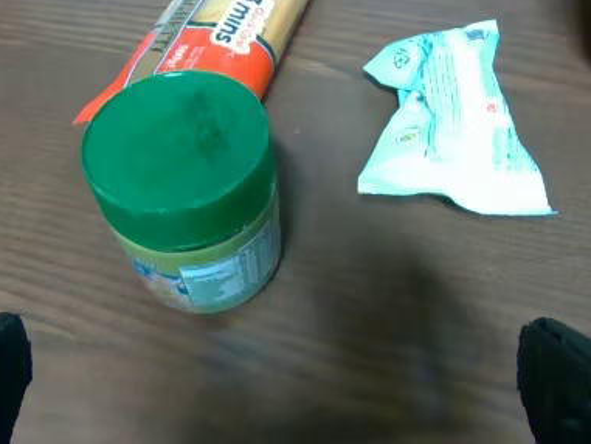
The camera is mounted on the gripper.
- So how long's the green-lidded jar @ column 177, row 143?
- approx. 3.7 inches
